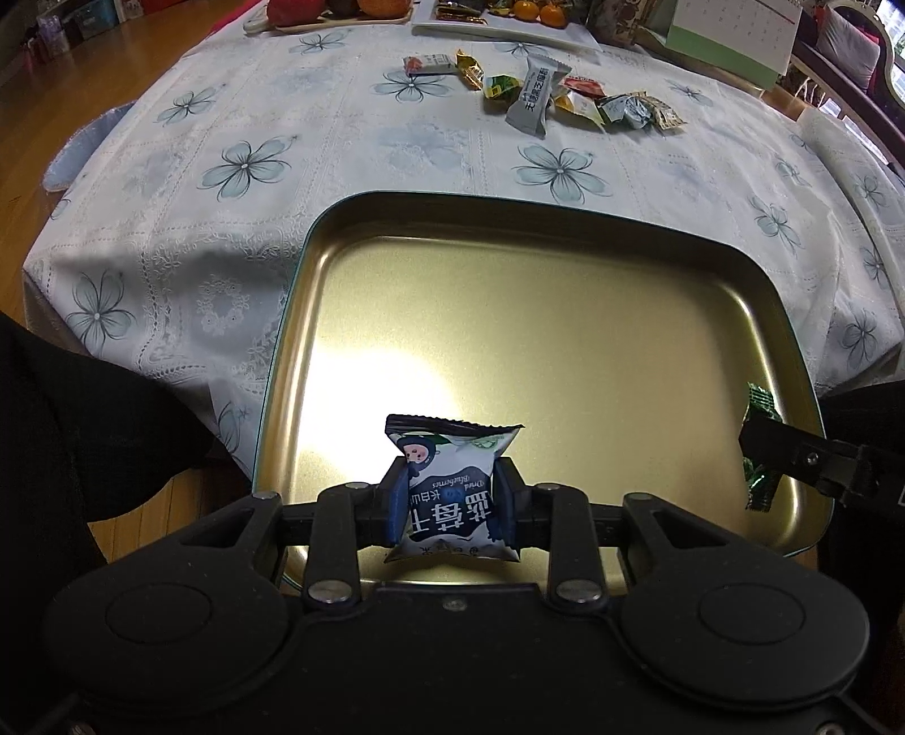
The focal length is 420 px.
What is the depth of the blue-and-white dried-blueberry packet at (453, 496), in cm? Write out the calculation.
Real span ≈ 4.6 cm
Edge pixels: (453, 420), (453, 553)
Span in pixels = 553 − 420 = 133 px
Distance = focal length × real span / span in pixels = 420 × 4.6 / 133 = 14.5 cm
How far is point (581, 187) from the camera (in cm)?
29.2
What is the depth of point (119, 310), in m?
0.256
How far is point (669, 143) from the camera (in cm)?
35.0
